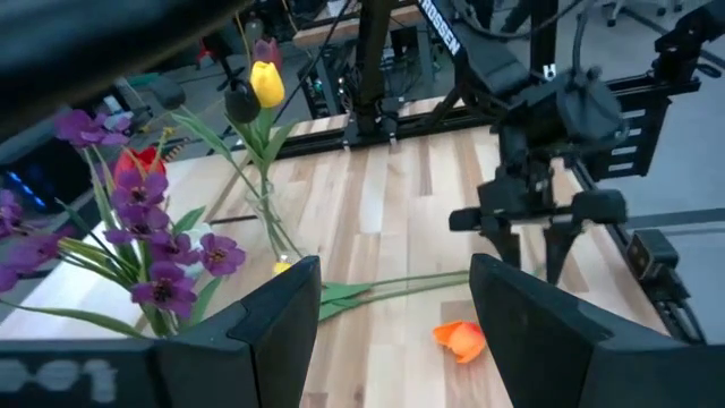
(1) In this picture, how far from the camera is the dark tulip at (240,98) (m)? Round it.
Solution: About 0.35 m.
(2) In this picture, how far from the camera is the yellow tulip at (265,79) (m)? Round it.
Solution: About 0.37 m.
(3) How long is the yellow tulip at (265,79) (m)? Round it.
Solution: I make the yellow tulip at (265,79) about 0.05 m.
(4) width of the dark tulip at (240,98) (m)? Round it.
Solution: Looks like 0.03 m.
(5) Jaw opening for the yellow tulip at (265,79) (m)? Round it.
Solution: I'd put it at 0.03 m.
